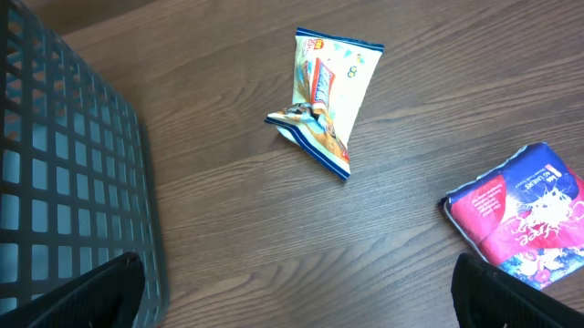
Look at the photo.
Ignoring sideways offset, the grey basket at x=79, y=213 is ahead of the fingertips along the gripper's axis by 15.4 cm.
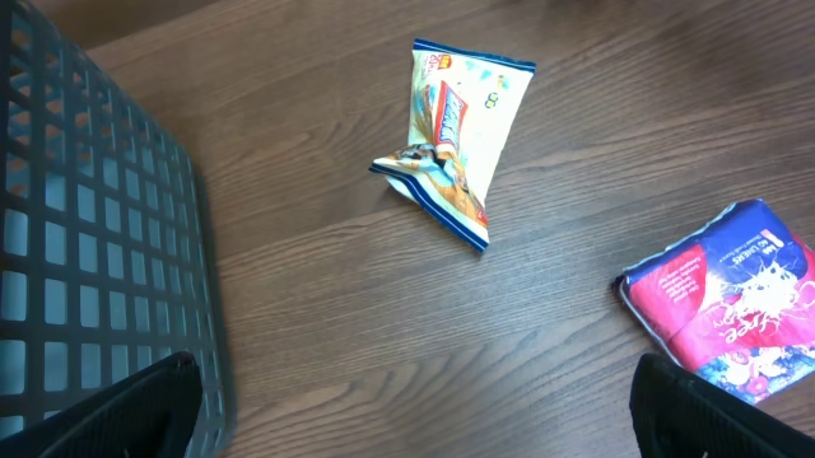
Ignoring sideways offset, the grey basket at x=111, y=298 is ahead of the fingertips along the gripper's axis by 15.4 cm.
